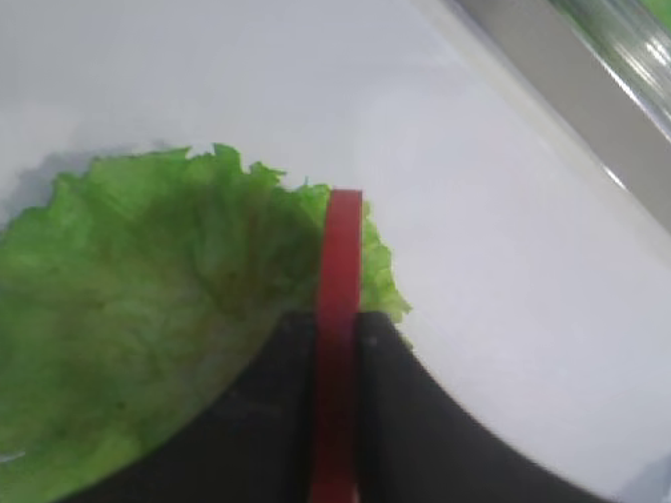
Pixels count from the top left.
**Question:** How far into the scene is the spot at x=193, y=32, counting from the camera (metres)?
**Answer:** 0.196 m.

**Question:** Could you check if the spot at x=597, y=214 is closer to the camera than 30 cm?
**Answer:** Yep.

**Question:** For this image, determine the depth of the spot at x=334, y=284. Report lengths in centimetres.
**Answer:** 11.6 cm.

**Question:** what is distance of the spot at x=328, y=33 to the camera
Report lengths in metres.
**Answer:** 0.208 m.

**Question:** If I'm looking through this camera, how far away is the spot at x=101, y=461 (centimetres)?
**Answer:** 16.9 cm.

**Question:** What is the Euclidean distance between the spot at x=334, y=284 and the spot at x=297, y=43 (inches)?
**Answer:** 4.6 in.

